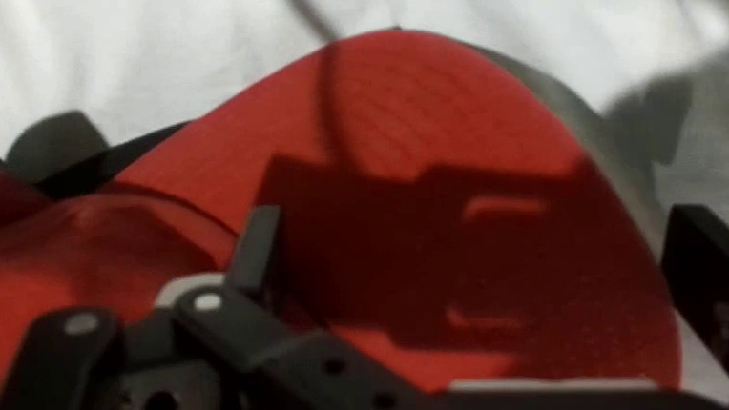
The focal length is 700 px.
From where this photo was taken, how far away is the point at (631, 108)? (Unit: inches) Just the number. 7.0
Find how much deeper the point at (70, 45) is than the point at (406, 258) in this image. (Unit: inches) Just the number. 2.1
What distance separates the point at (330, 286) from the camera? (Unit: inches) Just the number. 6.1
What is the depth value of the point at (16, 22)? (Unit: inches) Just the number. 8.2
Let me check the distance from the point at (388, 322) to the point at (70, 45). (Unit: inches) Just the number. 5.2
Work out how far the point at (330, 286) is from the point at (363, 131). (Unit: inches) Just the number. 1.4
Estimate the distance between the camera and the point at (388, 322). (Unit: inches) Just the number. 6.0
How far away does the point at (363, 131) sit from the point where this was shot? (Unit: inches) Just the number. 6.2
